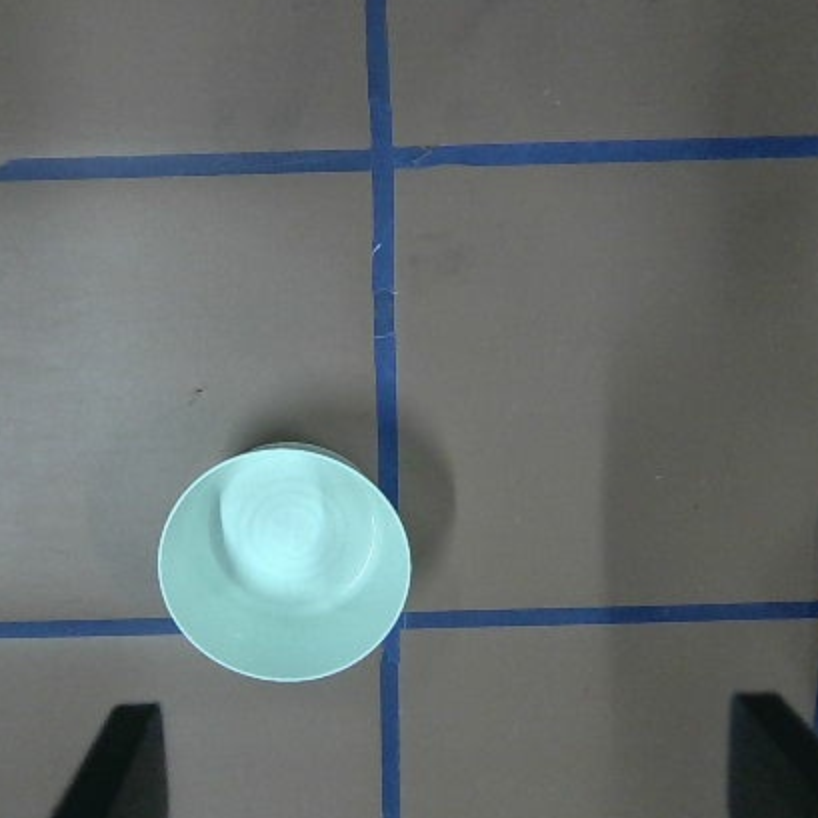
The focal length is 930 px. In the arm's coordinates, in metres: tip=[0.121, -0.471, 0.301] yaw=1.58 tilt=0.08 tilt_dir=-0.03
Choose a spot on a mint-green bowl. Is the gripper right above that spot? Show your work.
Mint-green bowl: at (285, 565)
Going straight down, the gripper lands at: (398, 382)
Offset right in the image: about -0.061 m
Offset up in the image: about -0.095 m
Image right, in the arm's axes = (cos(yaw), sin(yaw)) = (cos(1.58), sin(1.58)) = (-0.009, 1.000)
Image up, in the arm's axes = (-sin(yaw), cos(yaw)) = (-1.000, -0.009)
Move = offset right * image right + offset up * image up = -0.061 * (-0.009, 1.000) + (-0.095) * (-1.000, -0.009) = (0.096, -0.060) m
Goal = tip + move = (0.121, -0.471) + (0.096, -0.060) = (0.217, -0.531) m
Distance to move = sqrt(0.096^2 + (-0.060)^2) = 0.113 m
Lined up (within 0.02 m)? 0.113 >= 0.02, so no
